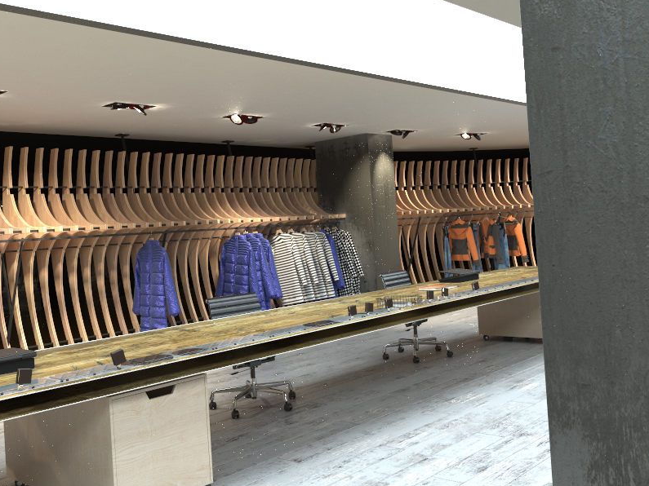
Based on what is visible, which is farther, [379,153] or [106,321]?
[379,153]

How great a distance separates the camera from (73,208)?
29.0 feet

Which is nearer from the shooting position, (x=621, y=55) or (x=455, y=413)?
(x=621, y=55)

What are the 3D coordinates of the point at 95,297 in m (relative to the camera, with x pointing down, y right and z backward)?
(1.23, -5.19, -16.64)

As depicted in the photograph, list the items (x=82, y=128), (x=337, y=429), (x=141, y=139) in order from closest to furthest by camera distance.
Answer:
(x=337, y=429), (x=82, y=128), (x=141, y=139)

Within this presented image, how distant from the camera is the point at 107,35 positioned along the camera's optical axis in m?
4.99

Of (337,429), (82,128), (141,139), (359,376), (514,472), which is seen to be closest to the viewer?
(514,472)

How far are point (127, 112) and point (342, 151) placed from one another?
4.19 metres

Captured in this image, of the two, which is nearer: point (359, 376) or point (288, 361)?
point (359, 376)

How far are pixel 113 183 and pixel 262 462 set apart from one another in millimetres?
13343

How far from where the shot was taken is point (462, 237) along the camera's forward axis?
1336cm

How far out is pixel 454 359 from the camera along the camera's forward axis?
7042 millimetres

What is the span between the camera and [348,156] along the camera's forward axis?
11388mm

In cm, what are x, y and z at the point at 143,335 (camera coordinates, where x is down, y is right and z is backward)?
(58, -113, -459)

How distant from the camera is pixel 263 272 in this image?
984 cm

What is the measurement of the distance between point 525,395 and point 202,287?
14208mm

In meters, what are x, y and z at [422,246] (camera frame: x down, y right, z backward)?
(0.07, 1.88, -13.83)

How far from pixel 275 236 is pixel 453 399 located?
5553 millimetres

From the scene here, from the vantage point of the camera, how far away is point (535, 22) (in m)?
0.99

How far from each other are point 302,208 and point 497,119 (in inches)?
131

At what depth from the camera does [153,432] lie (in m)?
3.59

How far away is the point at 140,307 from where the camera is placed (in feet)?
29.7

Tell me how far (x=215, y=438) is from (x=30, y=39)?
9.84ft
